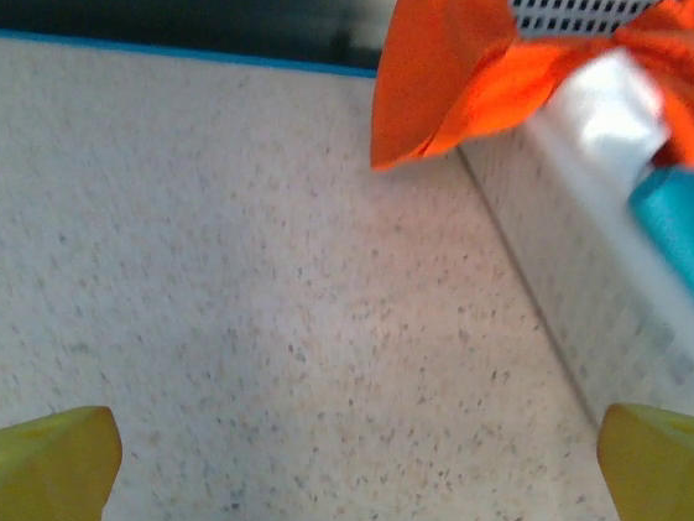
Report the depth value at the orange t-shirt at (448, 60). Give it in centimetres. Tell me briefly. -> The orange t-shirt at (448, 60) sits about 24.2 cm away.
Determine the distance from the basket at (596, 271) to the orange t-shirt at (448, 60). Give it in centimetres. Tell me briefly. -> Around 13.1 cm.
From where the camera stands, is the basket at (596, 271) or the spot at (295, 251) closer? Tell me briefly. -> The basket at (596, 271) sits closer.
